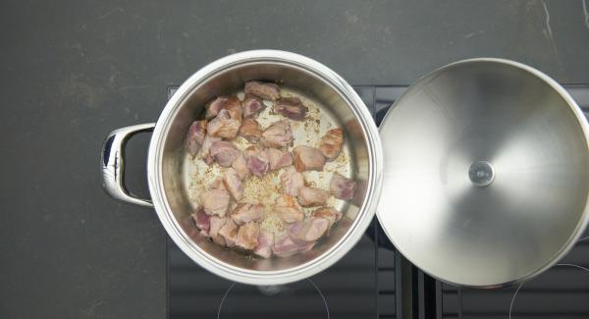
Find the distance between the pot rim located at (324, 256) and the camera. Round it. 63 cm
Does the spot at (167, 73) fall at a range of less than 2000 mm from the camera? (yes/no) Yes
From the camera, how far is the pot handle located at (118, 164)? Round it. 66 cm
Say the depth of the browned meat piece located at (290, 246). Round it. 71 cm
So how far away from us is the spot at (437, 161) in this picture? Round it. 66 cm
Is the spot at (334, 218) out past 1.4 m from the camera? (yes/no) No
